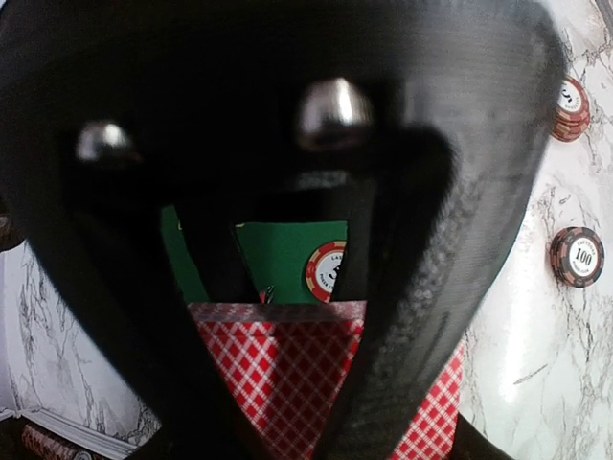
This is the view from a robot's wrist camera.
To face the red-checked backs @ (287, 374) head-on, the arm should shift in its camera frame up.
